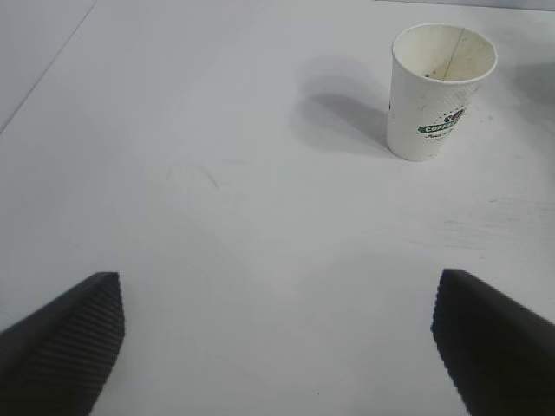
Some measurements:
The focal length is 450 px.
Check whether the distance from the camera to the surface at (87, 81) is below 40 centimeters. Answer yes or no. no
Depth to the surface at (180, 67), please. The camera is 57.7 centimeters from the surface at (180, 67).
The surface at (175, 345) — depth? Somewhere near 35.9 centimeters.
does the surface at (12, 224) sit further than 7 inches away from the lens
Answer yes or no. yes
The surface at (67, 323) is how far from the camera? About 9.4 centimeters.
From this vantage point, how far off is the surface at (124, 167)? 47.2 centimeters.
